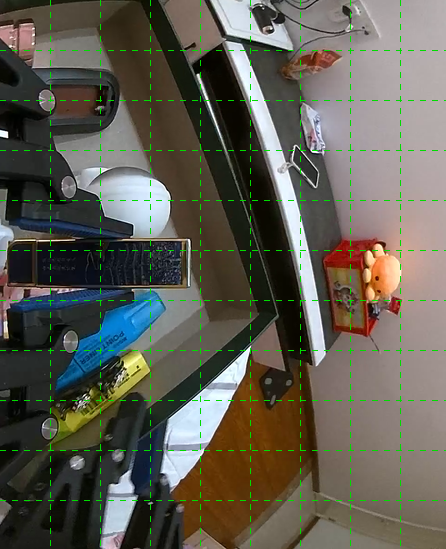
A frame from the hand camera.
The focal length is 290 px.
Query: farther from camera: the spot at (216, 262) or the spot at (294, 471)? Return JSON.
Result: {"result": "spot at (294, 471)"}
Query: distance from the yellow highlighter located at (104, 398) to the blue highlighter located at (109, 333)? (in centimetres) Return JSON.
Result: {"result_cm": 4.6}
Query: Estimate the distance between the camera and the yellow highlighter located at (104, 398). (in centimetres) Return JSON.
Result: {"result_cm": 16.7}
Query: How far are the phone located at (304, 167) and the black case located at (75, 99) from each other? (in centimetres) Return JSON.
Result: {"result_cm": 89.3}
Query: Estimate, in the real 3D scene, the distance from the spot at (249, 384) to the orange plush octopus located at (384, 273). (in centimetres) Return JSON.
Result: {"result_cm": 85.8}
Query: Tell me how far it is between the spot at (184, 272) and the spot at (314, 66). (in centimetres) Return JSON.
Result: {"result_cm": 101.1}
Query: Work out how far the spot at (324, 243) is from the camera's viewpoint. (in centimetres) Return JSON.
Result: {"result_cm": 101.5}
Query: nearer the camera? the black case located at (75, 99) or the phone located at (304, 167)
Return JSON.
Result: {"result": "black case"}
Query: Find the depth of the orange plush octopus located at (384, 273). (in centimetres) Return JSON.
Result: {"result_cm": 87.0}
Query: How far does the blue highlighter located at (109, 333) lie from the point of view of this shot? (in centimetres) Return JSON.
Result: {"result_cm": 17.1}
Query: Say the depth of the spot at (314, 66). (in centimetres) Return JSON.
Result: {"result_cm": 75.7}
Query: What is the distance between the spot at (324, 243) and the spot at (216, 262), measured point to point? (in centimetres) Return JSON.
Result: {"result_cm": 87.9}
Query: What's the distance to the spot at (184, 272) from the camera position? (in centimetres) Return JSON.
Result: {"result_cm": 11.2}
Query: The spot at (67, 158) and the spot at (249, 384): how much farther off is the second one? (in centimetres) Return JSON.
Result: {"result_cm": 122.7}
